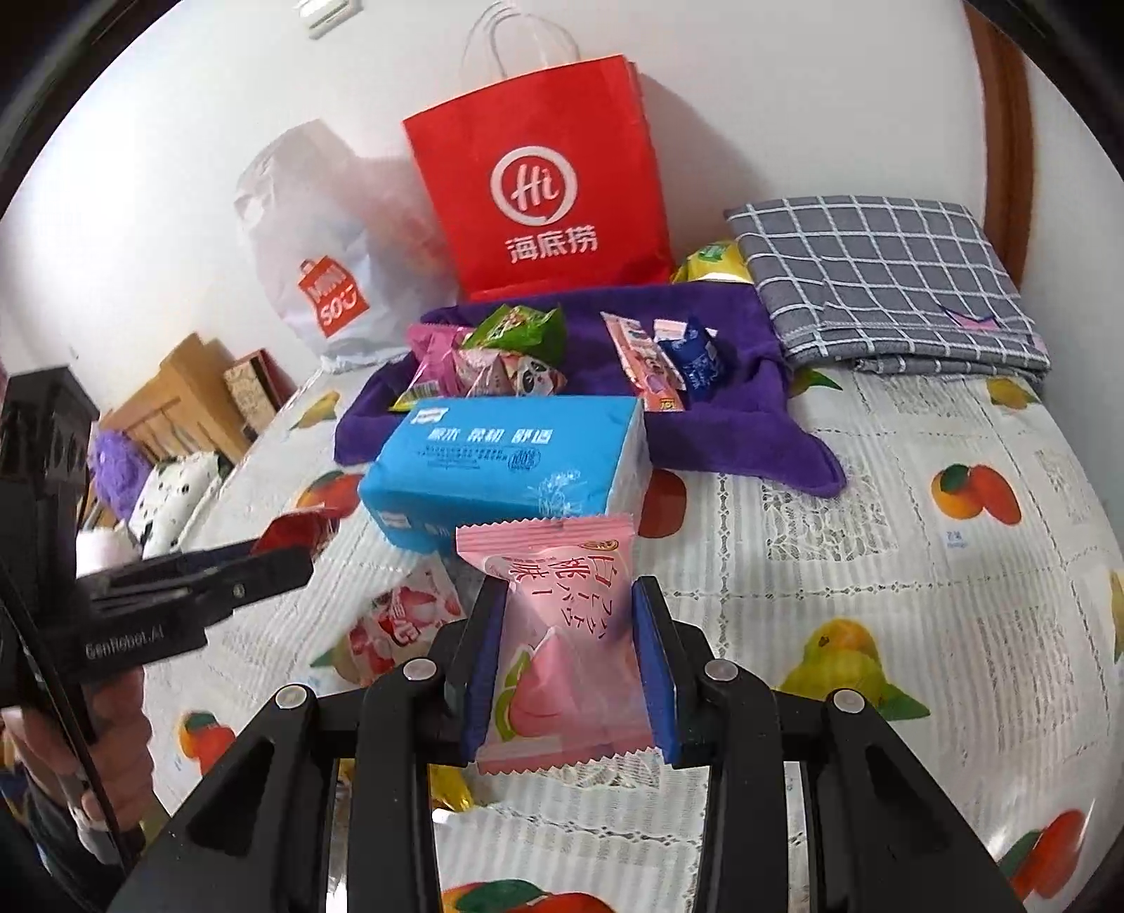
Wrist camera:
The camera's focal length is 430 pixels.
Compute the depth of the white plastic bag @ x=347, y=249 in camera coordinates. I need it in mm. ~381 mm
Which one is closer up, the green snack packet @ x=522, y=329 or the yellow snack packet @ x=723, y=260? the green snack packet
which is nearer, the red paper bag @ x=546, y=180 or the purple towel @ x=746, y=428 the purple towel
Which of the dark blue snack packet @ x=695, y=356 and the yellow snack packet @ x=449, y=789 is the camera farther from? the dark blue snack packet
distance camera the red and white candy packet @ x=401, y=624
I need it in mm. ~207 mm
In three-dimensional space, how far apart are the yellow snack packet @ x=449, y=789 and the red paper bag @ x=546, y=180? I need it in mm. ~457 mm
